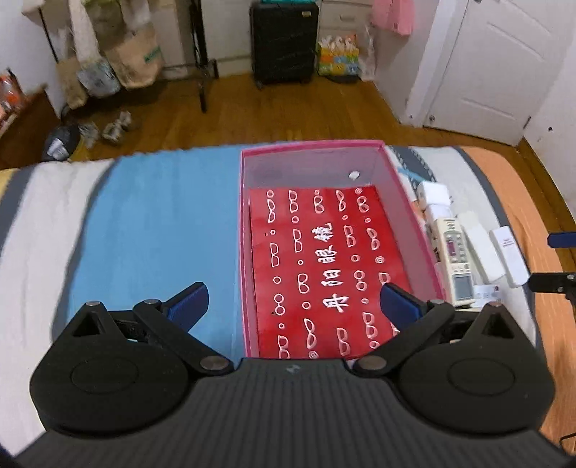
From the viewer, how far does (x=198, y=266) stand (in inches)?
15.19

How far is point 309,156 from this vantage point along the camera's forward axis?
0.381 m

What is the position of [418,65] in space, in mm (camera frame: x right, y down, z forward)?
(621, -766, 1036)

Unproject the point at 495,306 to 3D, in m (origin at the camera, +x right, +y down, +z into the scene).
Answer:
(0.077, 0.031, 0.075)

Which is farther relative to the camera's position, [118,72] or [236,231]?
[118,72]

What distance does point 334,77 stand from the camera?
4.970 ft

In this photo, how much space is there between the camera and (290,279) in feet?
1.153

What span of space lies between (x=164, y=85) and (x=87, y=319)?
6.037ft

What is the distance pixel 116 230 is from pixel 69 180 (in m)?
0.254

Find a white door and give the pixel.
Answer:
(504, 64)

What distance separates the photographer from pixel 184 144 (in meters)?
1.156

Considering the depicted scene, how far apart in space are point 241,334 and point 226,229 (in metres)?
0.166

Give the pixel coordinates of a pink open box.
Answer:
[246,223]

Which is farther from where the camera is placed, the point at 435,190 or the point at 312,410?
the point at 435,190

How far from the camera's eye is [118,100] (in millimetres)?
1349

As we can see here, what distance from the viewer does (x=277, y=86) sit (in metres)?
1.459

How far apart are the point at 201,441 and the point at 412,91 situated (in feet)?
4.800

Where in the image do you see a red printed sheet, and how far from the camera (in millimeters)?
[324, 266], 359 millimeters

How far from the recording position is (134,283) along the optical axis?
1.199ft

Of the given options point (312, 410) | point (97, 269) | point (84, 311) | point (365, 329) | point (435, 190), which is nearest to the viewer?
point (312, 410)
